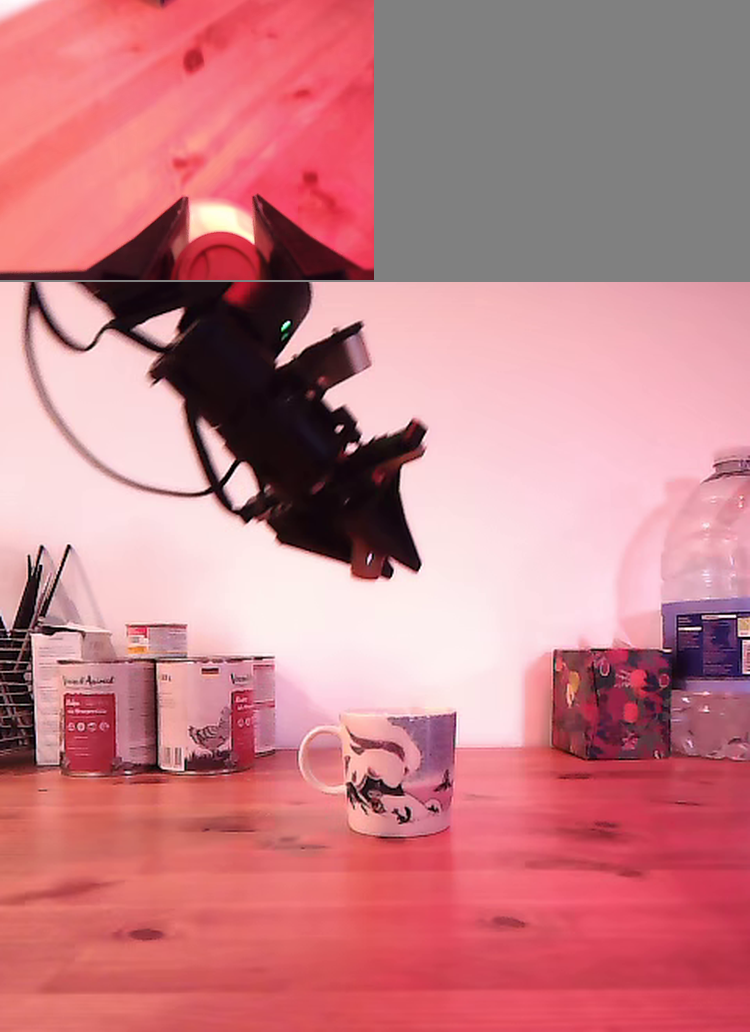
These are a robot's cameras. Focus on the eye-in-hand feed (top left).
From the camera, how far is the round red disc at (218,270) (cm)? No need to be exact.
9
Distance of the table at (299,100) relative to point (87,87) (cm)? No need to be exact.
25
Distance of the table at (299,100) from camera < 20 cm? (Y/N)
N
